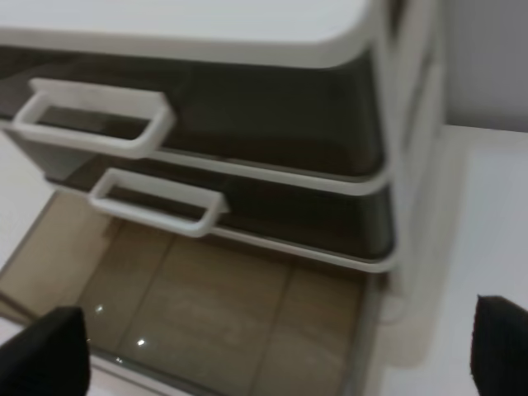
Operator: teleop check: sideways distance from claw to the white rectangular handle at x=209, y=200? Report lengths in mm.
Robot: left 37 millimeters
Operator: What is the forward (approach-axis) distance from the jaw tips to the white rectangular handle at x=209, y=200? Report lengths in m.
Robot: 0.250 meters
